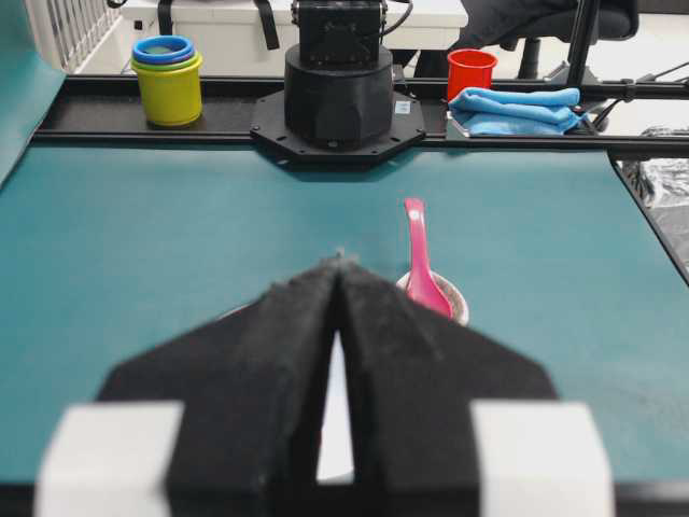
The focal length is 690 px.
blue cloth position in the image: x=517, y=111
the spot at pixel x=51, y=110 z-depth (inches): 34.3
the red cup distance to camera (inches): 35.0
